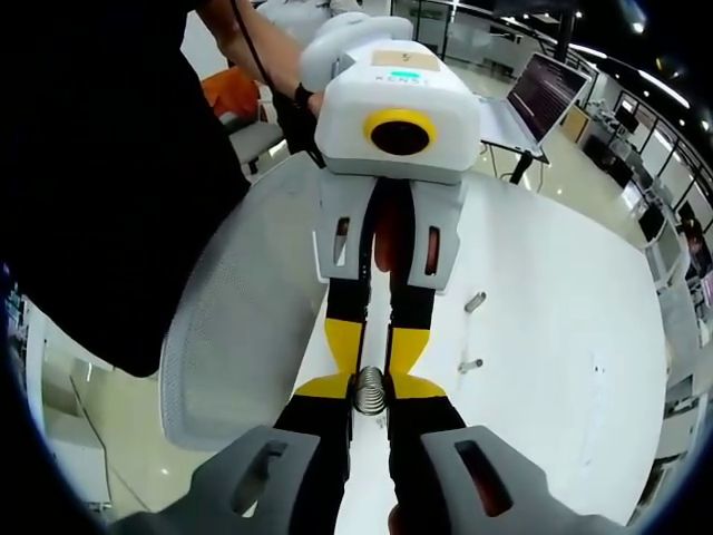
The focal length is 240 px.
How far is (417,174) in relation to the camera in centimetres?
11.0

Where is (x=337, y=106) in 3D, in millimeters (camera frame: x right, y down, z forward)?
(-11, -61, 71)

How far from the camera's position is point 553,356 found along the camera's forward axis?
309 mm

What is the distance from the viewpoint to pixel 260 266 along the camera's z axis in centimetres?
32.2

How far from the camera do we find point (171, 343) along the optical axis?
176 millimetres

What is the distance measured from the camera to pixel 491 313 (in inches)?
13.97

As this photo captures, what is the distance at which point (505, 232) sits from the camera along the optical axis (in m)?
0.445

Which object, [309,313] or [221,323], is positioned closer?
[221,323]

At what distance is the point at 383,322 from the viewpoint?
35.0 cm

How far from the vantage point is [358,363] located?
0.126 metres

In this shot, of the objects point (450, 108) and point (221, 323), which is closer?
point (450, 108)

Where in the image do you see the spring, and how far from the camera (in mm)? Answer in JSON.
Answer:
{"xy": [370, 392], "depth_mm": 109}

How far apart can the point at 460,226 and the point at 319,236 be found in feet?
1.294

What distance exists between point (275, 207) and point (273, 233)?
38mm

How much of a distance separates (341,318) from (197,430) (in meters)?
0.231

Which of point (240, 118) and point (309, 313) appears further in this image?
point (240, 118)

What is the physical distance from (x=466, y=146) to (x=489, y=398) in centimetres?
35.1

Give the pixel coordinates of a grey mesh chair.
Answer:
(234,336)

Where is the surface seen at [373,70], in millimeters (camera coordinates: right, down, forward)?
(3, -76, 64)
